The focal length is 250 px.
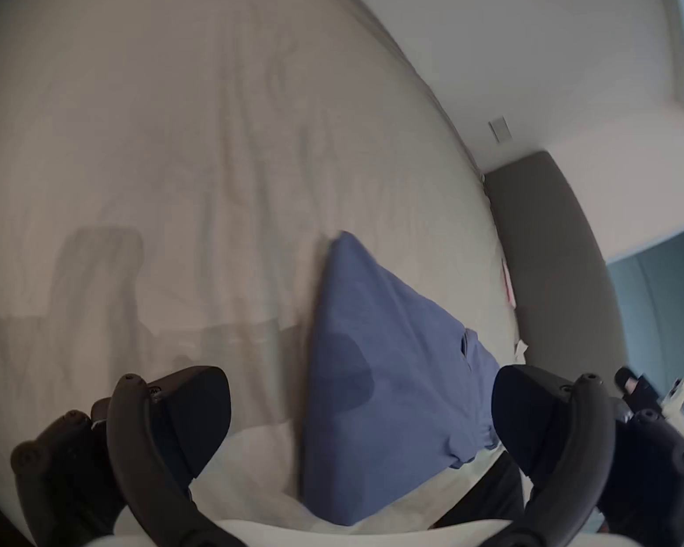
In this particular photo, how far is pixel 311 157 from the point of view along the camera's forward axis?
19.0 centimetres

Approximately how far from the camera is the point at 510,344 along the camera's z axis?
71.9 centimetres

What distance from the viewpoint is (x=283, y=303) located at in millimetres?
142

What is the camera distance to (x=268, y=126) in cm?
16.3

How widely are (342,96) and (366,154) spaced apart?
0.091 m

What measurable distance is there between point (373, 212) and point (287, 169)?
102 mm

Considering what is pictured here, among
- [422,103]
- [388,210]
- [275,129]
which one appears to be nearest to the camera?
[275,129]

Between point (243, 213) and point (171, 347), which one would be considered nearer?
point (171, 347)

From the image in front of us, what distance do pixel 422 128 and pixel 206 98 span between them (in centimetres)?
54.2

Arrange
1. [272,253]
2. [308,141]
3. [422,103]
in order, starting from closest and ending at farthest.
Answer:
1. [272,253]
2. [308,141]
3. [422,103]

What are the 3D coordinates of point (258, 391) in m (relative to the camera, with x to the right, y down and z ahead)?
(-0.044, 0.061, 0.117)

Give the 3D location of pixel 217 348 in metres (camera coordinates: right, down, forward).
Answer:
(-0.059, 0.036, 0.107)

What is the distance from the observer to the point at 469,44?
72.4 cm

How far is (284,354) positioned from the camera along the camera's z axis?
13.3 cm

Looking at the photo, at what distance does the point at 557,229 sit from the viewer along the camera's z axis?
36.48 inches

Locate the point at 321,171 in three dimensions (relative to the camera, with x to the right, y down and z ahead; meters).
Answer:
(-0.018, -0.085, 0.195)

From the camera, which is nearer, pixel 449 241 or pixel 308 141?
pixel 308 141

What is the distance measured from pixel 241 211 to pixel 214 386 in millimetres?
95

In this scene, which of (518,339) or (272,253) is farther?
(518,339)

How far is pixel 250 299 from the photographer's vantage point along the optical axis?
127mm

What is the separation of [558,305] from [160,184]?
129.7 centimetres

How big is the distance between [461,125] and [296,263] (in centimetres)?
147.4

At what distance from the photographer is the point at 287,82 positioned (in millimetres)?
189
